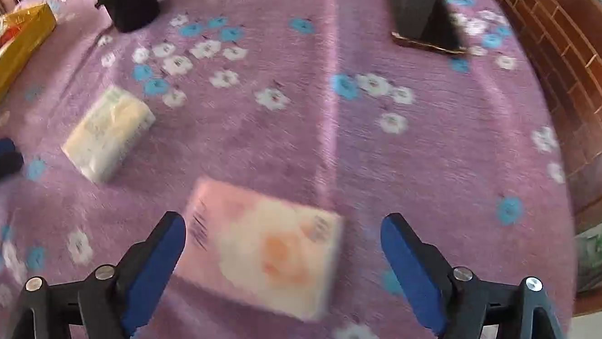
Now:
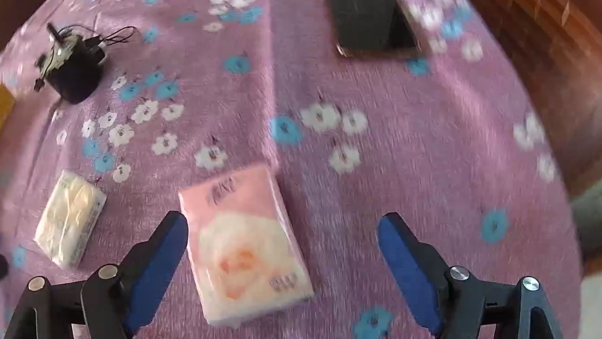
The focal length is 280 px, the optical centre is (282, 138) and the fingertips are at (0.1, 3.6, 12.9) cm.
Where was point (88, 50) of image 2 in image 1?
out of view
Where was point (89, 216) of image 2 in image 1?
[135, 131]
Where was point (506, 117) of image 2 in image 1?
[528, 122]
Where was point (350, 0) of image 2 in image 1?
out of view
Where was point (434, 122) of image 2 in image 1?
[468, 112]
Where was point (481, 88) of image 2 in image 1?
[510, 94]
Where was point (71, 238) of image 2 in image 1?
[110, 150]
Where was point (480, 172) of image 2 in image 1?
[502, 162]
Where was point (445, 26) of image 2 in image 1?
[485, 37]
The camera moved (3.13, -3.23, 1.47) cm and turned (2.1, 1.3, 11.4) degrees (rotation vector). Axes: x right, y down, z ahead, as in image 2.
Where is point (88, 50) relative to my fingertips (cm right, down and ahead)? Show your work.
In image 1: out of view, so can't triangulate
Depth ≈ 23.7 cm
Right of the camera ≈ -20.9 cm
Down from the camera ≈ -9.5 cm
From the fingertips = (right, down, depth) − fingertips = (-20.9, -9.5, 23.7) − (0.1, 3.6, 12.9) = (-21.0, -13.1, 10.8) cm
Would the fingertips close on that exact spot? no
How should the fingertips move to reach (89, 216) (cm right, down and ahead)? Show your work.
In image 1: (135, 131)
Lens distortion: too large to triangulate
Depth ≈ 15.6 cm
Right of the camera ≈ -13.5 cm
Down from the camera ≈ 5.5 cm
From the fingertips = (right, down, depth) − fingertips = (-13.5, 5.5, 15.6) − (0.1, 3.6, 12.9) = (-13.6, 1.9, 2.7) cm
Would the fingertips close on that exact spot? no
